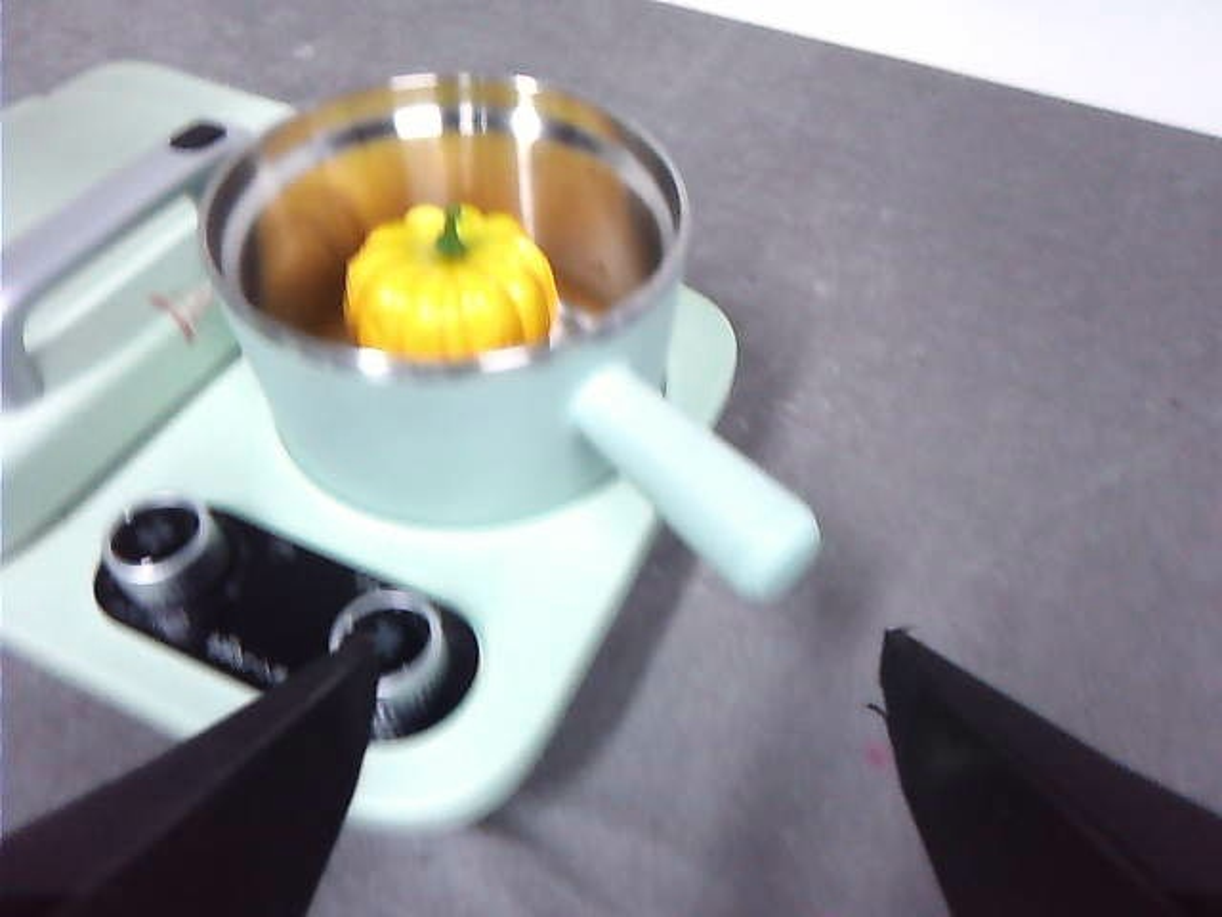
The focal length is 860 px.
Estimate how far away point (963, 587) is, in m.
0.37
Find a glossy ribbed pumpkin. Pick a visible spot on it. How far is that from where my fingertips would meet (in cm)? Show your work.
Where the fingertips would meet: pixel (633, 662), depth ~ 12.3 cm
Glossy ribbed pumpkin: pixel (449, 283), depth ~ 31.3 cm
Ahead = object depth - fingertip depth = 31.3 - 12.3 = 19.0 cm
Right of the fingertips ~ -6.5 cm
Down from the fingertips ~ -9.2 cm
Distance = sqrt(ahead**2 + right**2 + down**2) = sqrt(19.0**2 + (-6.5)**2 + (-9.2)**2) = 22.1 cm
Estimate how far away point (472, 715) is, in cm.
26.3
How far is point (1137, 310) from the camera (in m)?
0.49
